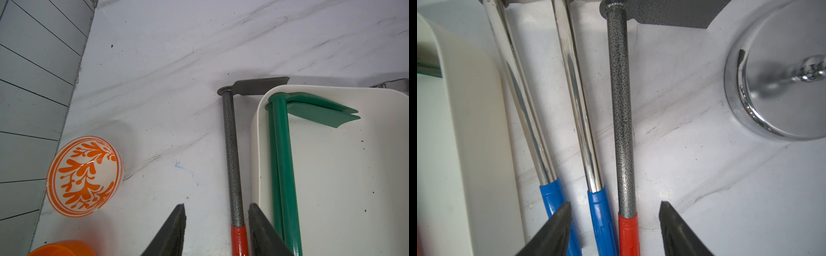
The camera sees the surface at (265, 237) at a depth of 7.0 centimetres.
Between the surface at (217, 32) and the speckled grey red-gripped hoe at (231, 154), the distance is 27.2 centimetres.
The surface at (171, 10) lies at roughly 35.7 centimetres from the camera.
distance from the surface at (265, 237) to the surface at (171, 10) is roughly 45.0 centimetres
Looking at the speckled grey red-gripped hoe at (231, 154) and the surface at (235, 68), what sits nearer the lens is the speckled grey red-gripped hoe at (231, 154).
The surface at (253, 99) appears at a camera distance of 30.4 centimetres.
The depth at the surface at (178, 176) is 27.5 centimetres.
A straight line from the surface at (253, 99) to the surface at (235, 68) would be 7.9 centimetres long.
